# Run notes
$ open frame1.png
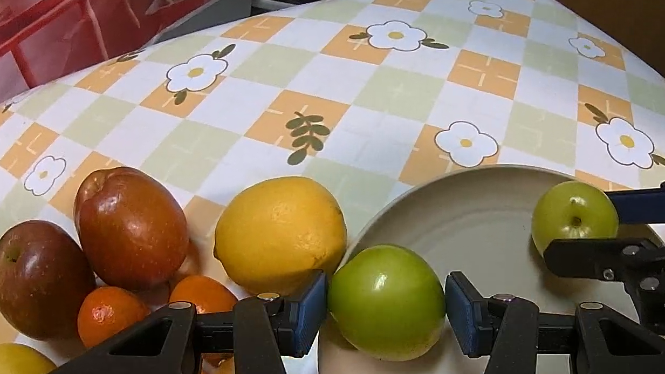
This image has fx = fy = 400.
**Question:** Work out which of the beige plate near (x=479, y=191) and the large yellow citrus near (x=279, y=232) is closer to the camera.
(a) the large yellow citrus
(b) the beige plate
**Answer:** a

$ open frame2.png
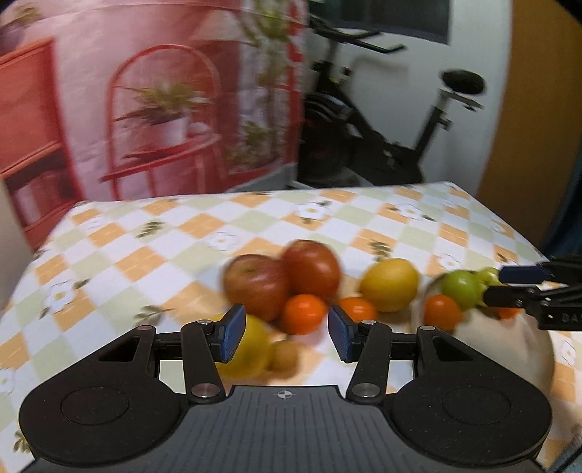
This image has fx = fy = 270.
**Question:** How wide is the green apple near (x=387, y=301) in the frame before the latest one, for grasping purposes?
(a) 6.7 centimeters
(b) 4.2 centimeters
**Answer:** b

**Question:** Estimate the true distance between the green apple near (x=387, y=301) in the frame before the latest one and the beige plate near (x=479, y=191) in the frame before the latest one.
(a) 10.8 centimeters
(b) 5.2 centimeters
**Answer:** a

